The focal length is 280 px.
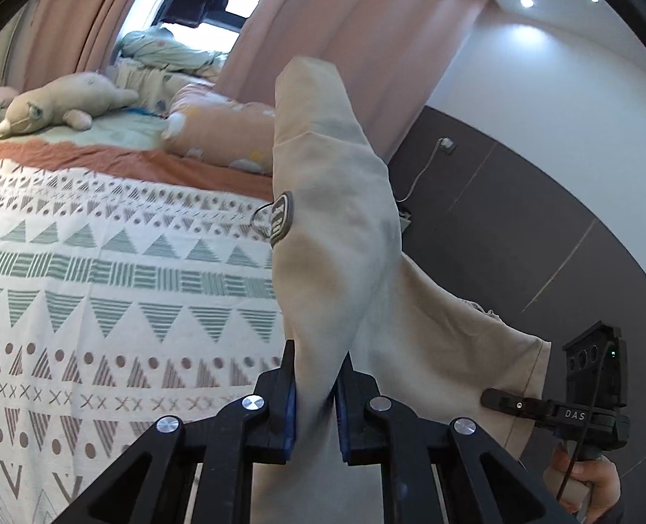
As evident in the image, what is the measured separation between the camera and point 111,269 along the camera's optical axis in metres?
0.341

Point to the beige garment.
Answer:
(334, 226)

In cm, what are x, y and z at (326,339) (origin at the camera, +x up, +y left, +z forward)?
(-2.5, -0.1, 8.7)

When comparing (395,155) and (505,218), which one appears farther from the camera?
(395,155)

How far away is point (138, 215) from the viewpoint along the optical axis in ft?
1.522

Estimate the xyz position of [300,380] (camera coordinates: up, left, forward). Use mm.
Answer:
(-39, 7, 85)

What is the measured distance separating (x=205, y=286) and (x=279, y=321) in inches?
5.29

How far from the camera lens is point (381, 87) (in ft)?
4.451

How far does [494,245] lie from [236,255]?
127.7 cm

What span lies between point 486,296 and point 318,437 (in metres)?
1.439

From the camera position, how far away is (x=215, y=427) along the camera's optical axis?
0.059 m

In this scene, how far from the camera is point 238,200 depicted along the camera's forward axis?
0.669 meters

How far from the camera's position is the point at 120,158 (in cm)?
58.0

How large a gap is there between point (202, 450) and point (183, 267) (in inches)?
16.71

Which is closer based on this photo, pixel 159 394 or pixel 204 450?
pixel 204 450

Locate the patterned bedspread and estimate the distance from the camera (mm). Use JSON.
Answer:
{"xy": [89, 289], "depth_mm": 292}

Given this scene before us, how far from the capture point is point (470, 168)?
1.368 metres

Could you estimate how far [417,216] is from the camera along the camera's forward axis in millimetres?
1627

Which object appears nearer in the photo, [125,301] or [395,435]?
[395,435]
